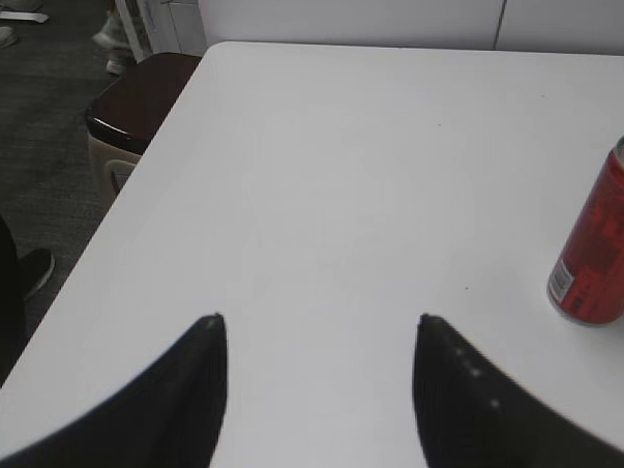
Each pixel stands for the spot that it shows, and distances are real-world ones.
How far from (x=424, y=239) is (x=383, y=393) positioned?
0.141 m

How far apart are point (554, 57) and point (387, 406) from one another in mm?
484

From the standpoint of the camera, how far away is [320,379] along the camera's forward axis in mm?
351

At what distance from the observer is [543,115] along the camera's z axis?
0.535m

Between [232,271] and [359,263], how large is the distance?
104 millimetres

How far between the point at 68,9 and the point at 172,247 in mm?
2324

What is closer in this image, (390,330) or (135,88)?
(390,330)

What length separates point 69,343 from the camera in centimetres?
37.7

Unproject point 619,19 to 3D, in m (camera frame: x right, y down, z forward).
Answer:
(0.361, -0.253, 0.597)

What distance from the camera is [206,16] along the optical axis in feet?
2.162

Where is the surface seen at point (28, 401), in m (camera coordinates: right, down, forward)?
(-0.191, 0.112, 0.349)

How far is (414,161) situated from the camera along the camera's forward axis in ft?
1.628

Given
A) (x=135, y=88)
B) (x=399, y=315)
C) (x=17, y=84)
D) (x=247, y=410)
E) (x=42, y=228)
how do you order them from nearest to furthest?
(x=247, y=410) → (x=399, y=315) → (x=135, y=88) → (x=42, y=228) → (x=17, y=84)

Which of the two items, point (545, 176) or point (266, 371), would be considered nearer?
point (266, 371)

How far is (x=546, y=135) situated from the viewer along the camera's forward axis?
20.19 inches

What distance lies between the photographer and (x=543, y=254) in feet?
1.355

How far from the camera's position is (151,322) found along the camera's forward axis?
386mm
